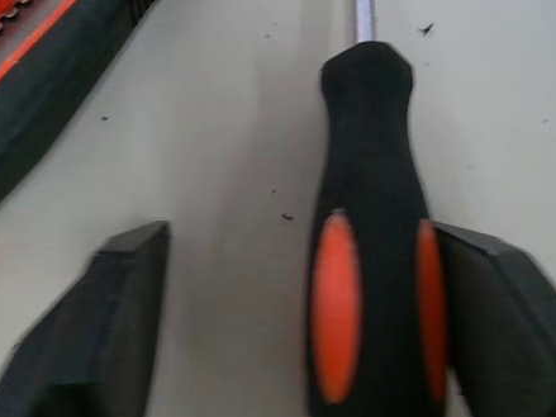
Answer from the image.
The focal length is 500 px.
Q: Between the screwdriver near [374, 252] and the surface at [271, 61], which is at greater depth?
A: the surface at [271, 61]
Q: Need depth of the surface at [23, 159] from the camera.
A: 9.3 cm
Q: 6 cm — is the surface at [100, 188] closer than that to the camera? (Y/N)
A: N
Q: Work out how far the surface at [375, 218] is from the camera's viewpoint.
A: 8.6 cm
